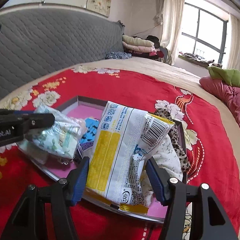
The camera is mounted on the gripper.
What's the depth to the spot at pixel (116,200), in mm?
roughly 85 millimeters
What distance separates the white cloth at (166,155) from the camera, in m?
roughly 0.126 meters
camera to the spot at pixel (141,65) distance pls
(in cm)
roughly 95.6 centimeters
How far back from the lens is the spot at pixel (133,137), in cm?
roughly 10.1 centimeters
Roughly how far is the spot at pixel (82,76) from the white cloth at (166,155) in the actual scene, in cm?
roughly 52.6 centimeters
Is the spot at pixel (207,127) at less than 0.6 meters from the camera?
yep
